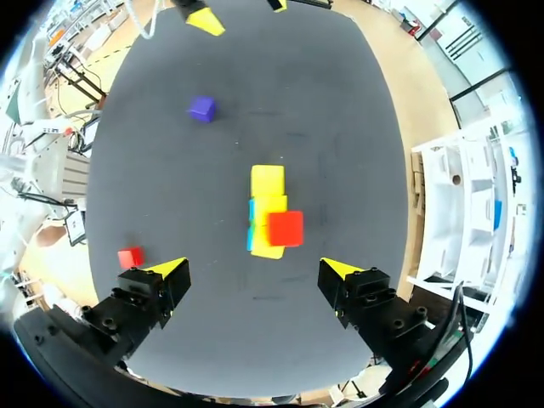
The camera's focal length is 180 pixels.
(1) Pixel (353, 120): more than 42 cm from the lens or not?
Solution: no
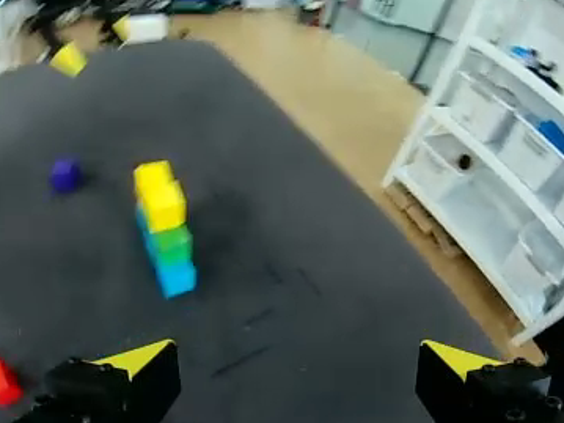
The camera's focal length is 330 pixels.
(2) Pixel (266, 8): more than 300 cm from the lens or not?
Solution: yes
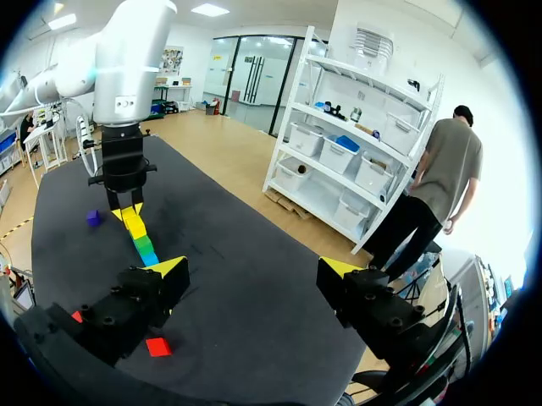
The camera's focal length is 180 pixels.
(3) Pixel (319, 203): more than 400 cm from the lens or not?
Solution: no
